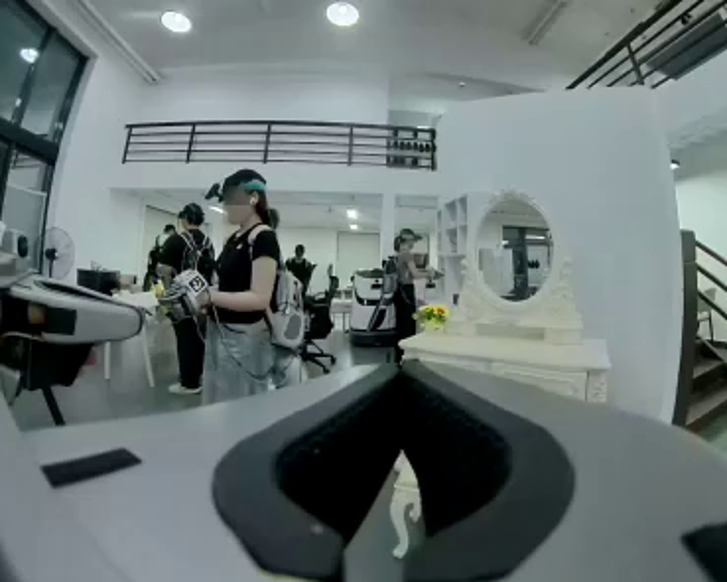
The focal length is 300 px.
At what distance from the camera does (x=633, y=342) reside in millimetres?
1147

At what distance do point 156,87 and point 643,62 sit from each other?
8028 millimetres

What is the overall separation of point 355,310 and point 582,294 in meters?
3.072

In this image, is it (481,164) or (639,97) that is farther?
(481,164)

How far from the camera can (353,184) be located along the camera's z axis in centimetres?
477.3

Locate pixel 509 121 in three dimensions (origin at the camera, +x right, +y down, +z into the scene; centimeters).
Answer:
(122.2, -139.4, 204.1)

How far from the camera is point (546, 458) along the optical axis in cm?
5.9

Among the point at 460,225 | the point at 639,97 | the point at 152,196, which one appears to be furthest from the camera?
the point at 152,196

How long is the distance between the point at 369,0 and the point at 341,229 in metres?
4.243

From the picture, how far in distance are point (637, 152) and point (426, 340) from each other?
147.9cm

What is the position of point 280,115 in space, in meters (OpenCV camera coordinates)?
(-1.568, -3.044, 4.679)

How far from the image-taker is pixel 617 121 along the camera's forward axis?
107.5cm

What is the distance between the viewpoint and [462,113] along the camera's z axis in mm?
2804

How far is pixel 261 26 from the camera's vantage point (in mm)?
3862

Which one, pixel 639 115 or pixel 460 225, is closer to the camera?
pixel 639 115

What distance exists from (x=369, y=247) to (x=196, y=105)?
171.65 inches

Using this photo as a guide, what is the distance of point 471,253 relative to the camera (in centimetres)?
164.8

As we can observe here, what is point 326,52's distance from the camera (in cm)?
435.5

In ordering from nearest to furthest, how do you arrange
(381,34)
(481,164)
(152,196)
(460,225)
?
(481,164), (460,225), (381,34), (152,196)

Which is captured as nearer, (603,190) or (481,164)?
(603,190)

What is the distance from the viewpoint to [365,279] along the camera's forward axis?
4.139m

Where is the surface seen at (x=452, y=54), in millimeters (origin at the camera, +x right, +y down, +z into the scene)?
(1581, -4342, 4243)

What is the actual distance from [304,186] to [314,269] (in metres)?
2.014
